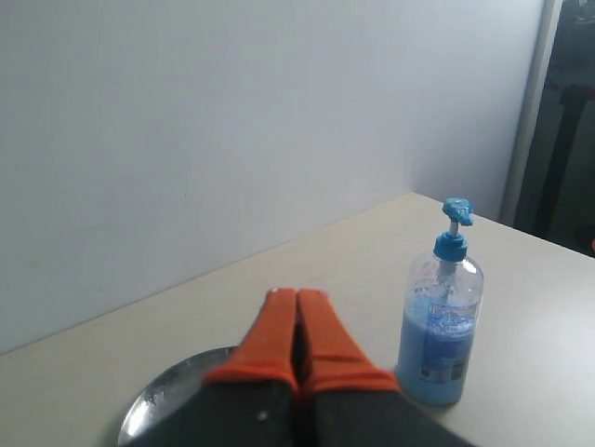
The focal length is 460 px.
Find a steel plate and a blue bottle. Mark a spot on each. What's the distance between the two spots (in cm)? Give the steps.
Steel plate: at (166, 399), depth ≈ 56.8 cm
Blue bottle: at (438, 320), depth ≈ 52.0 cm
Difference across the image ≈ 33.7 cm
Depth difference = 56.8 - 52.0 = 4.8 cm
Distance = √(difference across the image² + depth difference²) = √(33.7² + 4.8²) = 34.0 cm
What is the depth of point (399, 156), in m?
1.11
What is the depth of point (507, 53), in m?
1.28
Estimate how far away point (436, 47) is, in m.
1.05
